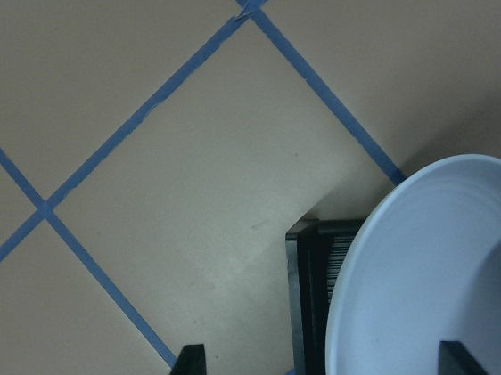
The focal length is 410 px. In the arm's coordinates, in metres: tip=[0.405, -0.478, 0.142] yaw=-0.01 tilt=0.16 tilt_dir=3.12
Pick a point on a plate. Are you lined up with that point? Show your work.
Plate: at (458, 257)
Going straight down, the gripper lands at: (323, 334)
Offset right in the picture ≈ 0.075 m
Offset up in the picture ≈ 0.018 m
Picture right, in the arm's axes = (cos(yaw), sin(yaw)) = (cos(-0.01), sin(-0.01)) = (1.000, -0.010)
Picture up, in the arm's axes = (-sin(yaw), cos(yaw)) = (0.010, 1.000)
Move = offset right * picture right + offset up * picture up = 0.075 * (1.000, -0.010) + 0.018 * (0.010, 1.000) = (0.075, 0.017) m
New position = tip + move = (0.405, -0.478) + (0.075, 0.017) = (0.480, -0.461) m
Length of the move = sqrt(0.075^2 + 0.017^2) = 0.077 m
Lined up (within 0.02 m)? 0.077 >= 0.02, so no
